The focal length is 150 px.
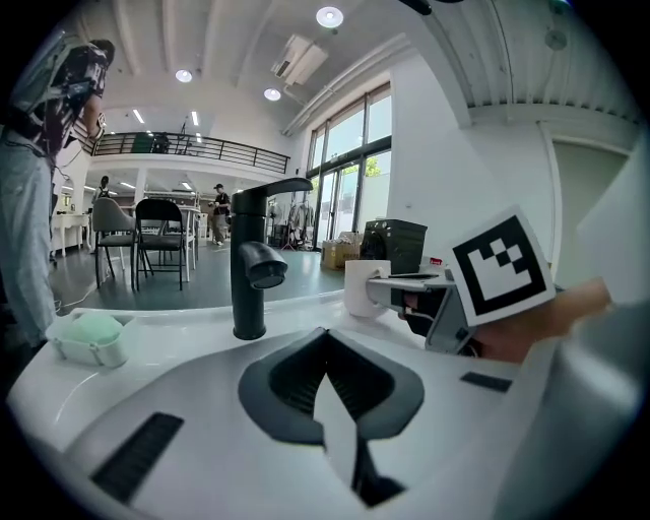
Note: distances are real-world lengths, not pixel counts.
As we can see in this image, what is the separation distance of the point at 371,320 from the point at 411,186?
2.438 m

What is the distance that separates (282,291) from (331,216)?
2836mm

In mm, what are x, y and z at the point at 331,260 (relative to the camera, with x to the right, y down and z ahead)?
(126, 52, 2592)

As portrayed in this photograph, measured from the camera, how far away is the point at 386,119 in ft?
8.211

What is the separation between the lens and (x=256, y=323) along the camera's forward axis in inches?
6.97

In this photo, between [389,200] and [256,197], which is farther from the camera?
[389,200]

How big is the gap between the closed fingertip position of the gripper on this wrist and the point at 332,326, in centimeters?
12.4

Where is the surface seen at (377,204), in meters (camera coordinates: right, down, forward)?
(1.063, -1.059, 2.894)

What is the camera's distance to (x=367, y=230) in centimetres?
182.1

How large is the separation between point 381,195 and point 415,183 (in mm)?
907

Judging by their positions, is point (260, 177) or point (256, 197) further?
point (260, 177)

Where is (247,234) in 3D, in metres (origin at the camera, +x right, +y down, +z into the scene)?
(-0.085, -0.026, 0.158)

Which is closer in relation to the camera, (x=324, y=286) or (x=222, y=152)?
(x=324, y=286)

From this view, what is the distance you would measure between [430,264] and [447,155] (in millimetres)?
1629

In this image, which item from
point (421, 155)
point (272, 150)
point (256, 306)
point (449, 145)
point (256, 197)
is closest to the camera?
point (256, 197)

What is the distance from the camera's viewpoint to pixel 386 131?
254.2 cm

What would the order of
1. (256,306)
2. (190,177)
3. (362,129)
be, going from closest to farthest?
(256,306), (362,129), (190,177)

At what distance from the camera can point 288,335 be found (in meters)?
0.189

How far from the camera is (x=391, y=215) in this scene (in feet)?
7.542

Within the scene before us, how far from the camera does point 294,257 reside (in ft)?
10.818

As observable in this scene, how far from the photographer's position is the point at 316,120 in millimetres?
4022

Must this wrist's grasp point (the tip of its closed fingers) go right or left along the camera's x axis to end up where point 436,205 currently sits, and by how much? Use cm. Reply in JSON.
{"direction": "right", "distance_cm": 149.4}

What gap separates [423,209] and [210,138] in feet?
20.788

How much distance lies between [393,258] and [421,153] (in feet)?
5.816

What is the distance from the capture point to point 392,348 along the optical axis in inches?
5.85

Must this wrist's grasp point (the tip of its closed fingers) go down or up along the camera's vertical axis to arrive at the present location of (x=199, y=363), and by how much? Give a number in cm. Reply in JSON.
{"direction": "down", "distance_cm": 5.4}

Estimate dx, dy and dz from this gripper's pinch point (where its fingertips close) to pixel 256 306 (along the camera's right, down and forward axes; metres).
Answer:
(-0.092, 0.007, 0.066)
